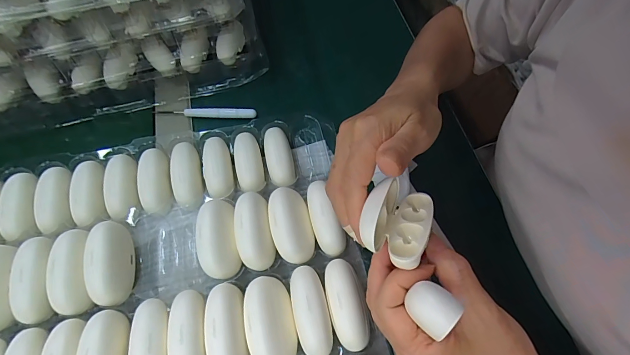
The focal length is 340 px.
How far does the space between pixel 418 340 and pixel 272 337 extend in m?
0.108

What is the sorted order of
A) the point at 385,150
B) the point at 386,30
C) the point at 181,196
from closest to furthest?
the point at 385,150, the point at 181,196, the point at 386,30

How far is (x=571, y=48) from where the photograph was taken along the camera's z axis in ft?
0.816

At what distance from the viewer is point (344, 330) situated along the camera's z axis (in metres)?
0.255

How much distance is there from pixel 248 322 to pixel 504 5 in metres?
0.355

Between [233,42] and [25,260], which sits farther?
[233,42]

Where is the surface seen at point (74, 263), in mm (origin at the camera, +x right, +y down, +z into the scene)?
(-199, 71, 280)

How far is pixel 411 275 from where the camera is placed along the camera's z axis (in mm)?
206

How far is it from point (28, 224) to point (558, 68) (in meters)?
0.462

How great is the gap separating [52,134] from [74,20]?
139 mm

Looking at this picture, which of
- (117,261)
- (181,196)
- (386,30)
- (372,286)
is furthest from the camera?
(386,30)

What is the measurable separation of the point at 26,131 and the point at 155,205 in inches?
8.06

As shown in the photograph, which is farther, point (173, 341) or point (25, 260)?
point (25, 260)

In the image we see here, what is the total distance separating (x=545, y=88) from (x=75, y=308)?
1.351 feet

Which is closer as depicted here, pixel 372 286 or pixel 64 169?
pixel 372 286

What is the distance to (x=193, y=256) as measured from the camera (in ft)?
1.022

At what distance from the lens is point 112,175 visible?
317 mm

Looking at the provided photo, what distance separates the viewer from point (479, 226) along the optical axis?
424mm

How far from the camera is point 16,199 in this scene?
0.315m

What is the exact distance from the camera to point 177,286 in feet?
0.982

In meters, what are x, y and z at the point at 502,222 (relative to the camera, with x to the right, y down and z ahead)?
(0.231, 0.056, 0.418)

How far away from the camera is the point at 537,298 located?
0.376m

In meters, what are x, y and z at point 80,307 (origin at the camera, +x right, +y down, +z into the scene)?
(-0.190, 0.105, 0.275)
